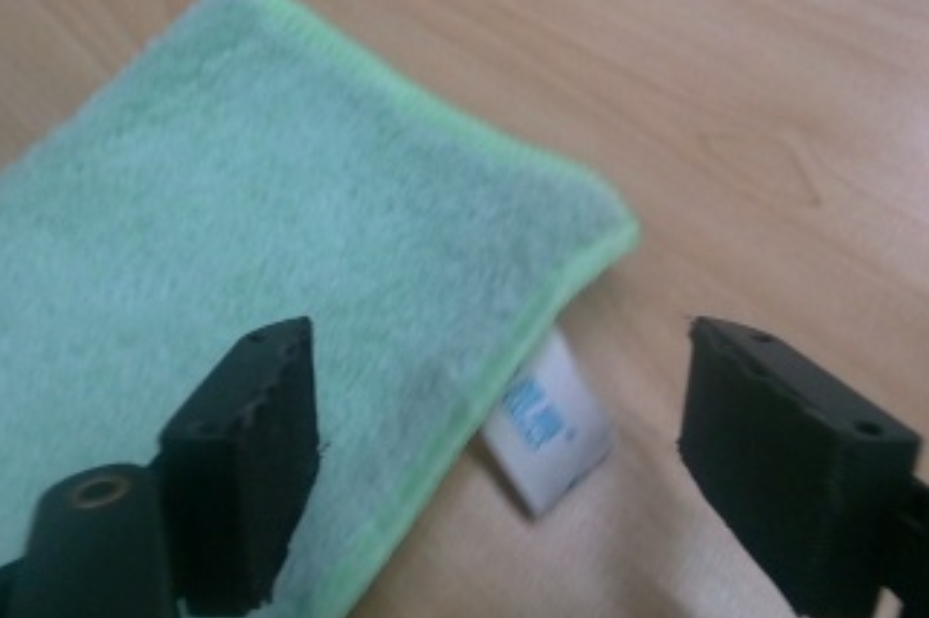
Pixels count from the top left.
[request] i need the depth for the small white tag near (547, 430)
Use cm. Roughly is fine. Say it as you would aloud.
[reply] Twelve centimetres.
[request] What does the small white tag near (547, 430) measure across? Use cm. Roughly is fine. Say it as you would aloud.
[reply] Two centimetres.
